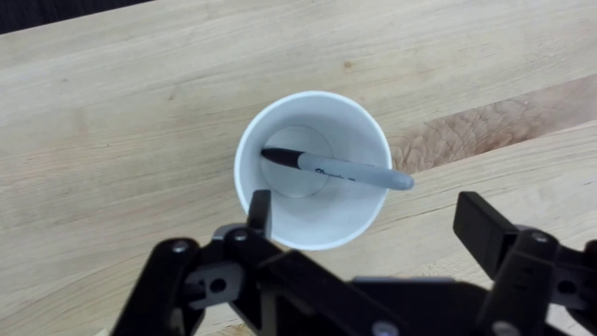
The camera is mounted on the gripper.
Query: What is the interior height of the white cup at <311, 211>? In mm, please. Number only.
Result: 106
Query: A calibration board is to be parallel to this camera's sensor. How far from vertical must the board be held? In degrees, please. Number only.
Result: 82
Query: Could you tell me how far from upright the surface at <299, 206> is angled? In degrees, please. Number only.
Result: 5
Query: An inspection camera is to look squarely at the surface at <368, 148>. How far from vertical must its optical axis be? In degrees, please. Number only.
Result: 83
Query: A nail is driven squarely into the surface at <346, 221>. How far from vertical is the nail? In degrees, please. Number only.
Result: 86
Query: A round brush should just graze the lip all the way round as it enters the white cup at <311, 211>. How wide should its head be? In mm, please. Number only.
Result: 82
